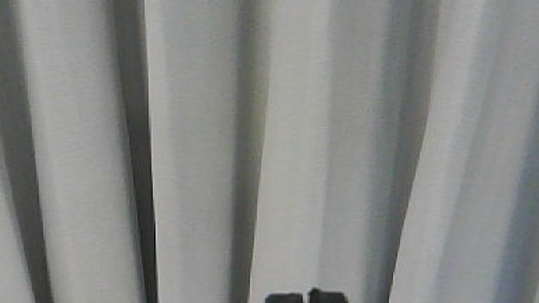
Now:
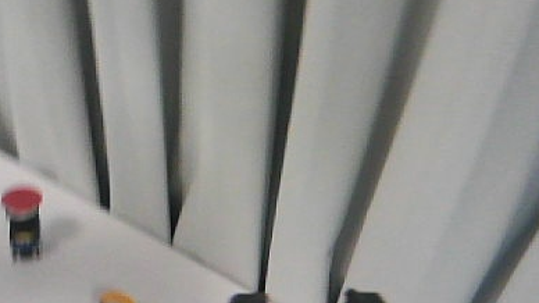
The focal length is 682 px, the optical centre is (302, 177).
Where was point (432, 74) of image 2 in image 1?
[266, 218]
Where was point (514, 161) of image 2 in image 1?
[349, 273]
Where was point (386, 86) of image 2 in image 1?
[233, 236]
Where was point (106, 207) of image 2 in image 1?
out of view
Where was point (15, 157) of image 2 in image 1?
out of view
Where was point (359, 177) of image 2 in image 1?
out of view
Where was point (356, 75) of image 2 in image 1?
[204, 233]
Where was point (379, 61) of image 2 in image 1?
[222, 217]
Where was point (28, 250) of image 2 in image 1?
out of view
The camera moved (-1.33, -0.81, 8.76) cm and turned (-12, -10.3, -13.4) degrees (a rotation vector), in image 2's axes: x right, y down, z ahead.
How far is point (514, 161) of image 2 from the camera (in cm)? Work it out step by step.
Same point in image 1: (349, 273)
Lens distortion: small
Without the rotation = (349, 273) rotated by (12, 10.3, 13.4) degrees = (466, 154)
Shift in x = 466 − 514 = -48 px
Pixels from centre = 466 − 302 = 164 px
Depth = (focal length × move right − pixels from centre × move ahead) / shift = (682 × (-1.33) − 164 × 8.76) / (-48) = (-907.06 − 1436.64) / (-48) = -2343.7 / (-48) = 48.8 cm
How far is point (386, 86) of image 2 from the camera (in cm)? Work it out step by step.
Same point in image 1: (233, 236)
Lens distortion: small
Without the rotation = (233, 236) rotated by (12, 10.3, 13.4) degrees = (360, 90)
Shift in x = 360 − 386 = -26 px
Pixels from centre = 360 − 302 = 58 px
Depth = (focal length × move right − pixels from centre × move ahead) / shift = (682 × (-1.33) − 58 × 8.76) / (-26) = (-907.06 − 508.08) / (-26) = -1415.14 / (-26) = 54.4 cm
